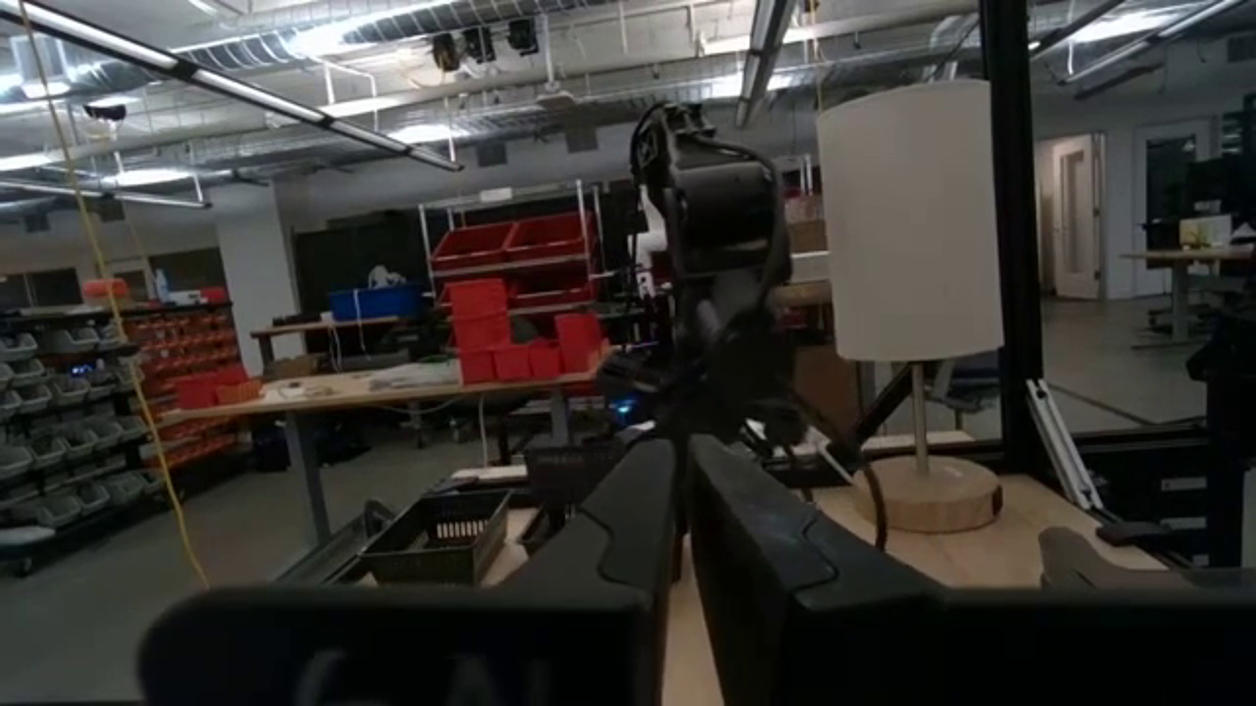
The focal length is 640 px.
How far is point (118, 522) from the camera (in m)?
3.459
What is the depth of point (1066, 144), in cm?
477.0
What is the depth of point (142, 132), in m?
4.330
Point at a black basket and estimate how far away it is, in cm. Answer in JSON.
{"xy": [407, 561], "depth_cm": 58.3}
